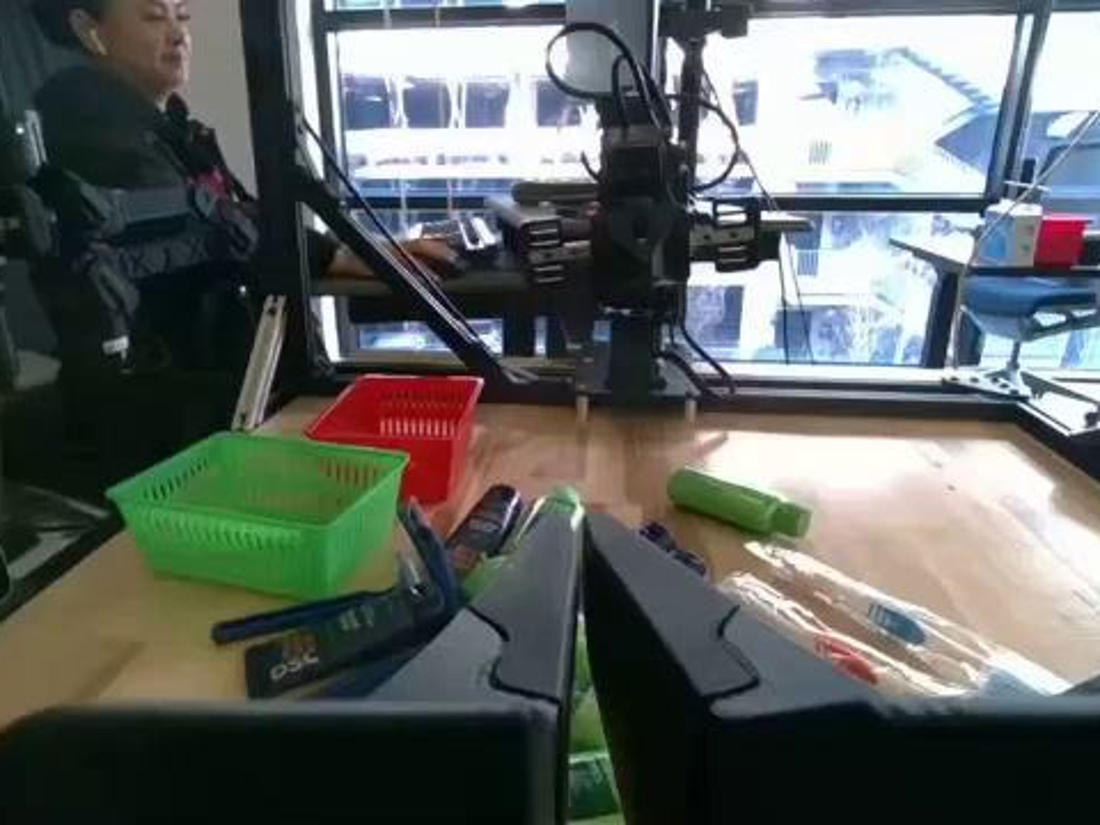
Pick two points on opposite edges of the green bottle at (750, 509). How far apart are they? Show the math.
True size ≈ 9.8 cm
Endpoints: (671, 482), (807, 529)
Apparent size = √((807 - 671)² + (529 - 482)²) = 144 px
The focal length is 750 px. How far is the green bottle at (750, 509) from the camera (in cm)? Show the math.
Distance from the camera = focal length · true size / apparent size = 750 · 9.8 / 144 = 51.0 cm
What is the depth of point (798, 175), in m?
3.442
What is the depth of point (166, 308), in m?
0.909
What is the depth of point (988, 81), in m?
3.195
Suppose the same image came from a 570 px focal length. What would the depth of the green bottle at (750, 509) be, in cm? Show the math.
Distance from the camera = focal length · true size / apparent size = 570 · 9.8 / 144 = 38.8 cm
